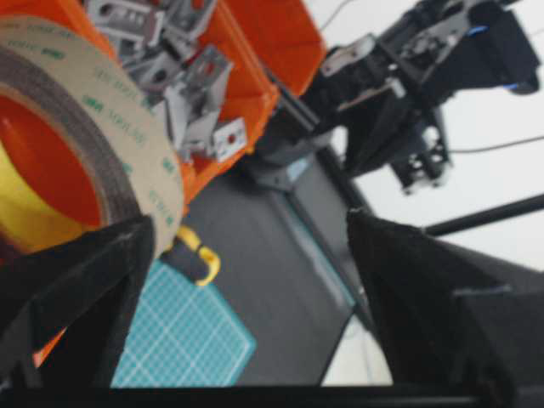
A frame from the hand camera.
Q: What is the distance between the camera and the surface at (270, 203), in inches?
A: 30.1 inches
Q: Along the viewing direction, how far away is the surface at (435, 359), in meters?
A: 0.126 meters
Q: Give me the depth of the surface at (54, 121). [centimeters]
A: 17.0 centimeters
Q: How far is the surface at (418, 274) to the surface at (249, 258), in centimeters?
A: 59.5 centimeters
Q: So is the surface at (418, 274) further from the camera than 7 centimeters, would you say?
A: Yes
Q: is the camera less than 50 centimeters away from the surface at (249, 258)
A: No
